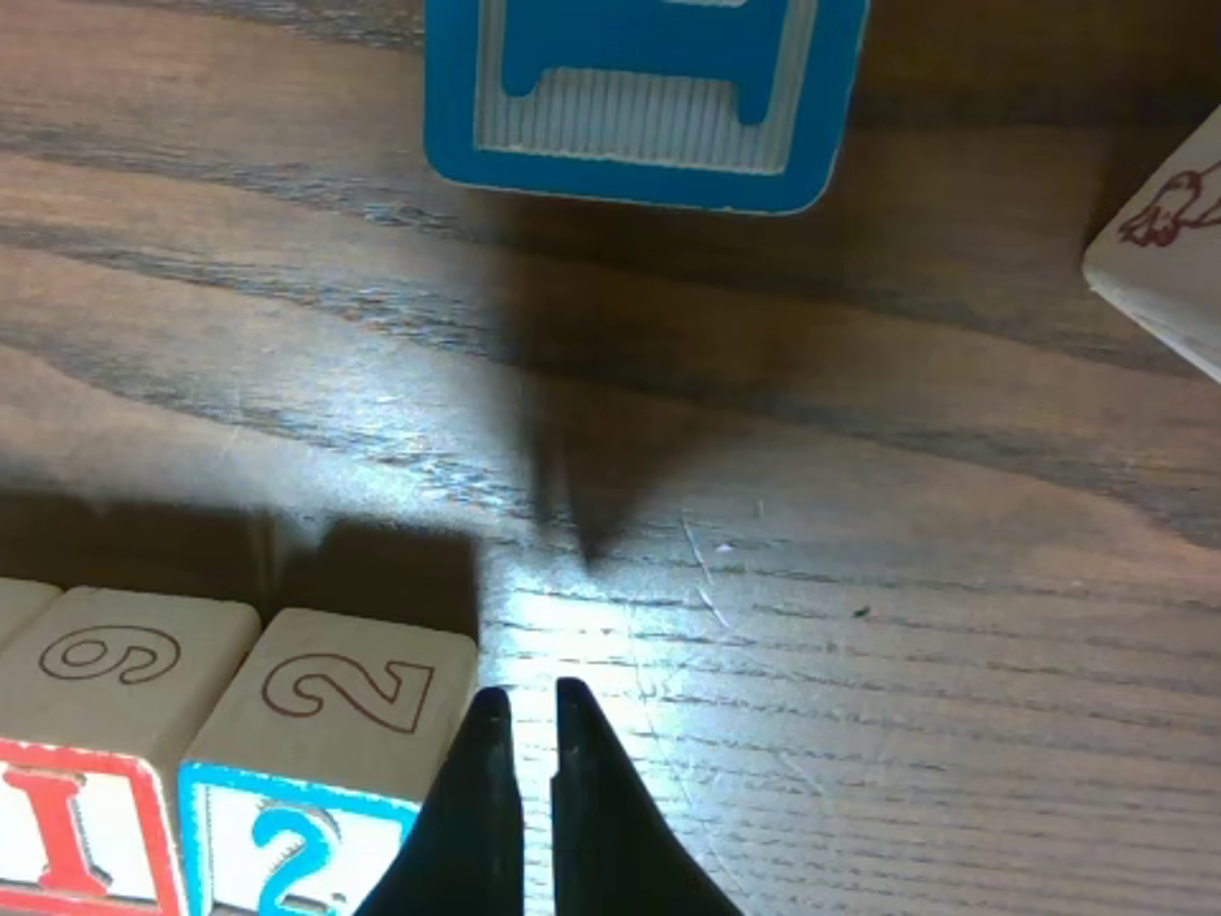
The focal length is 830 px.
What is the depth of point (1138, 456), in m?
0.094
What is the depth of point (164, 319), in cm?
10.2
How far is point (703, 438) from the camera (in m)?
0.099
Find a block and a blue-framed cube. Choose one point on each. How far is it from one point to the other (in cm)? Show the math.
Block: pixel (319, 751), depth ≈ 9.3 cm
Blue-framed cube: pixel (662, 103), depth ≈ 5.8 cm
Offset across the image ≈ 6.7 cm
Depth offset = 9.3 - 5.8 = 3.5 cm
Distance = sqrt(offset across the image^2 + depth offset^2) = sqrt(6.7^2 + 3.5^2) = 7.6 cm
